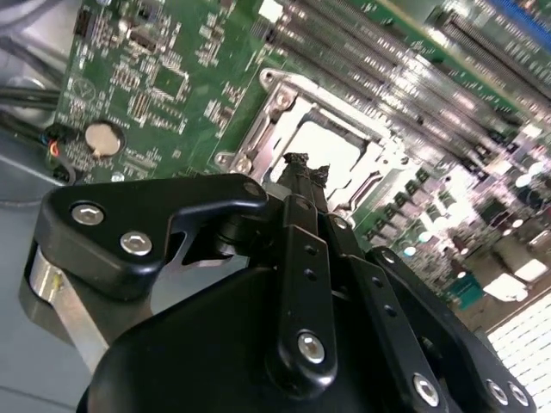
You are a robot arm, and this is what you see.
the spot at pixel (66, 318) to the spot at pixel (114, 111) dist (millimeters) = 152
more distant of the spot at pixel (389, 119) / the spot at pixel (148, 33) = spot at pixel (389, 119)
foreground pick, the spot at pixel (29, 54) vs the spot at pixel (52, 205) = spot at pixel (52, 205)
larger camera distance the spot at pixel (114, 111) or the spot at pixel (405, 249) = spot at pixel (405, 249)
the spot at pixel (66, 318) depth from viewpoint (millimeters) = 72
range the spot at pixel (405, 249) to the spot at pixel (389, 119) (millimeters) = 91
